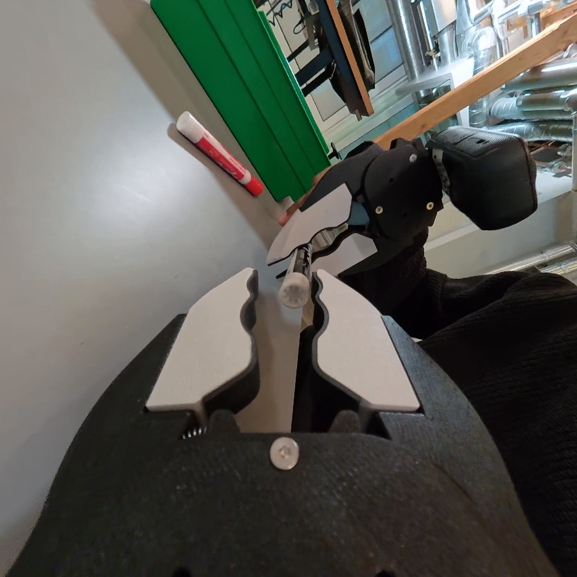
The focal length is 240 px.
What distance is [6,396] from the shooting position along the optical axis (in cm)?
7.8

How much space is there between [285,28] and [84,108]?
7.14 meters

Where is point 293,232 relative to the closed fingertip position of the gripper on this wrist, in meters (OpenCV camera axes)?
(0.005, -0.038, 0.057)

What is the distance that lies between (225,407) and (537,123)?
4026 millimetres

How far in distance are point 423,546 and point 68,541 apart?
5.7 cm

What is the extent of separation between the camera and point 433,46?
162.81 inches

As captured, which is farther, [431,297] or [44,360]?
[431,297]

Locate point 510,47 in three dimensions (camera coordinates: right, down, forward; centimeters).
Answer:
(255.5, -278.0, 278.7)

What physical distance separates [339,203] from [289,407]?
0.576 feet

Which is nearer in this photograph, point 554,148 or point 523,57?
point 523,57

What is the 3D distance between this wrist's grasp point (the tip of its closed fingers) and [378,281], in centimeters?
25.2

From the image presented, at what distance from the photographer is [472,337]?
0.958 feet

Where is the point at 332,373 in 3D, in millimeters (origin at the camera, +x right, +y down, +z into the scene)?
(13, 25, 71)

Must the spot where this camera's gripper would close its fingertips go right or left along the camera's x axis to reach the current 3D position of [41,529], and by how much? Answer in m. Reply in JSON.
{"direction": "left", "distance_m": 0.043}

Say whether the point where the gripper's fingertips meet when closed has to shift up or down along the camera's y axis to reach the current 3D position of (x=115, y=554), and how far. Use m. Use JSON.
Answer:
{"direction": "down", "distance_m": 0.051}

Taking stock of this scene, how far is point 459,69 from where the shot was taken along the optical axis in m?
3.09

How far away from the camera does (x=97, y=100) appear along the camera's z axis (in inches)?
6.23

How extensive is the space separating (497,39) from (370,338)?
4587 mm

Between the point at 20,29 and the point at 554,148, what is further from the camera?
the point at 554,148

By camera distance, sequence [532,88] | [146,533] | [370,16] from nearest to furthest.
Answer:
[146,533]
[532,88]
[370,16]

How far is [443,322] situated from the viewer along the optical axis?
36.9cm

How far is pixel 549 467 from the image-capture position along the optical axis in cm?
18.4

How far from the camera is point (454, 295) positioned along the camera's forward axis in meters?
0.37

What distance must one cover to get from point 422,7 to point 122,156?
617.1 centimetres

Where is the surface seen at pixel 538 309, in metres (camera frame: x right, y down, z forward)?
(0.278, 0.024, 0.269)

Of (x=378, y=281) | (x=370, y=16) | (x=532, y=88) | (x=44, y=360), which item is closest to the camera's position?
(x=44, y=360)

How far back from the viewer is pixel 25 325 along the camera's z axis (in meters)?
0.09
